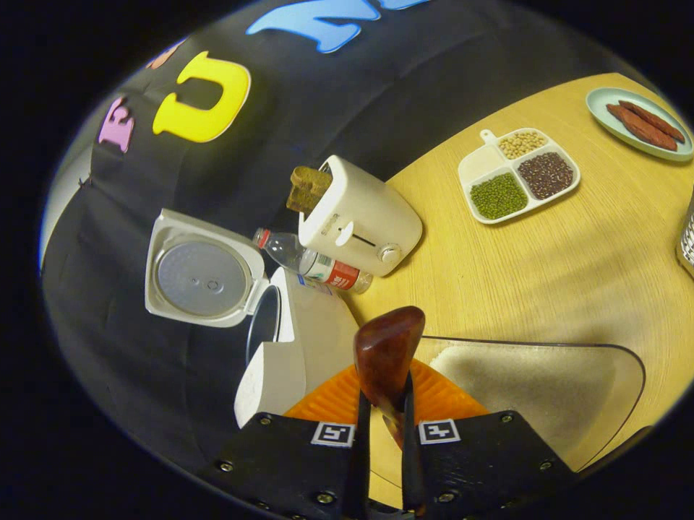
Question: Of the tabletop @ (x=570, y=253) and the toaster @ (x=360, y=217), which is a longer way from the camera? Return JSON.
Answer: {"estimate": "toaster"}

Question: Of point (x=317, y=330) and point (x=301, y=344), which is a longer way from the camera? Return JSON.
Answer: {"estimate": "point (x=317, y=330)"}

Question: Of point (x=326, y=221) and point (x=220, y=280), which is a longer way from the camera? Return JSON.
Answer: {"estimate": "point (x=220, y=280)"}

